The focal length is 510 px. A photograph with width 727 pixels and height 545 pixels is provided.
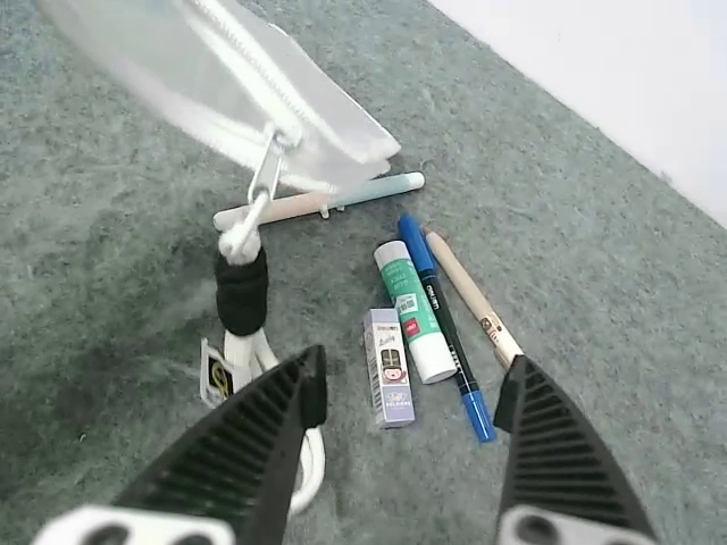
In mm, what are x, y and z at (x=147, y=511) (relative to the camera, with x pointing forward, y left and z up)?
(76, 33, -35)

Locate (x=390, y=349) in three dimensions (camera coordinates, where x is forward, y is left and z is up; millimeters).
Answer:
(263, -9, -39)

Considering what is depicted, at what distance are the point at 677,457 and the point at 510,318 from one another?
4.58 inches

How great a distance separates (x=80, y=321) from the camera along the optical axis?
24.9 cm

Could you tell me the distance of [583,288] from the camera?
33.1cm

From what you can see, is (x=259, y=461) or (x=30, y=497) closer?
(x=259, y=461)

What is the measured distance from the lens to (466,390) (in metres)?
0.27

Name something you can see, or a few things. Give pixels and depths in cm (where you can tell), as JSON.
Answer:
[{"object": "pale pen", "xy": [331, 199]}, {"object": "tan pen", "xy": [471, 298], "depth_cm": 30.3}, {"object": "green-and-white glue stick", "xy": [415, 312], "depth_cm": 27.6}, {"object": "pouch", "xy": [228, 80]}, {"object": "small box", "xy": [389, 366], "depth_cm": 25.8}, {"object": "blue pen", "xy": [443, 329], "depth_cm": 28.3}]

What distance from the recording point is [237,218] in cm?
29.2

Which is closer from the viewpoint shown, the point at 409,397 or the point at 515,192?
the point at 409,397

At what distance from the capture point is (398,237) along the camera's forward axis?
317 millimetres

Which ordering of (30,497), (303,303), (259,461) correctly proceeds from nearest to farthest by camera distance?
(259,461), (30,497), (303,303)

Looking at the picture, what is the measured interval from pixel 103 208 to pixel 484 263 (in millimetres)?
224

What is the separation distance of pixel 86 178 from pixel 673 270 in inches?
14.93

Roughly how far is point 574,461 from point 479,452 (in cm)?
18.0

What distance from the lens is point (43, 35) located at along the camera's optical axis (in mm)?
347

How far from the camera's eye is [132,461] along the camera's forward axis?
22.4 cm

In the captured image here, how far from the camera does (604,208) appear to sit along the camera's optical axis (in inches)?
14.75
